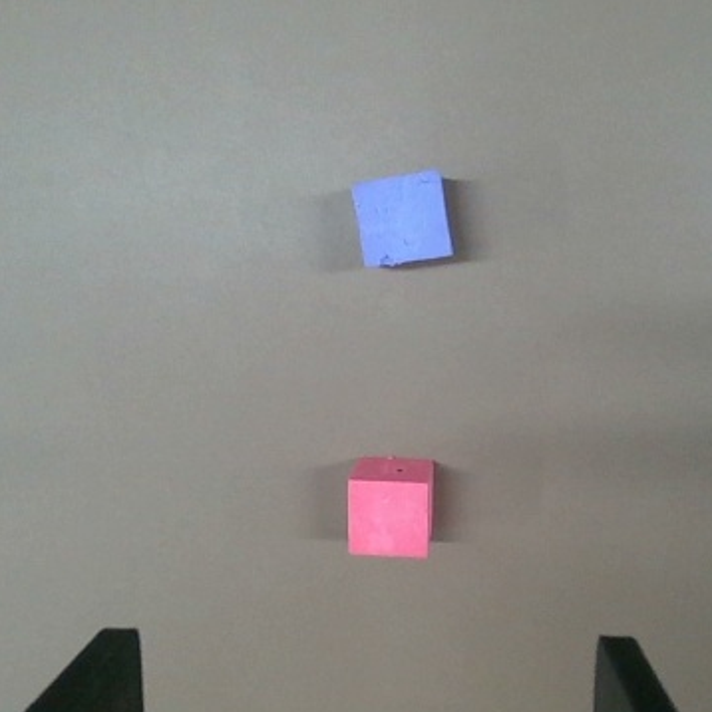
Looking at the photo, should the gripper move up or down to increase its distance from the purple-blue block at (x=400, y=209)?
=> down
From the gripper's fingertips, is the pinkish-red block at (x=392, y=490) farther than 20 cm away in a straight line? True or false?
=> true
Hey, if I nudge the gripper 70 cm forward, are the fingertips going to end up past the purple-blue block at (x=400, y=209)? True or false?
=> true
